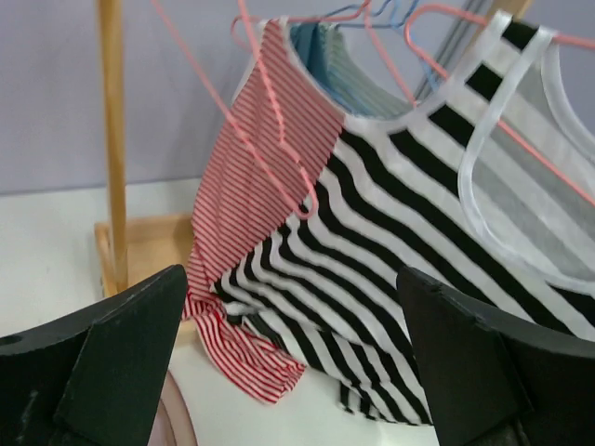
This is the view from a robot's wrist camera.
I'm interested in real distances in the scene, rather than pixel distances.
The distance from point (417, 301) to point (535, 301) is 0.27 m.
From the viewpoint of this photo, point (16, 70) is 0.52 m away.
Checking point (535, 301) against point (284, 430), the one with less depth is point (535, 301).
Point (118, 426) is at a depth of 0.09 m.
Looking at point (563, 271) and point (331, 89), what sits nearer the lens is point (563, 271).
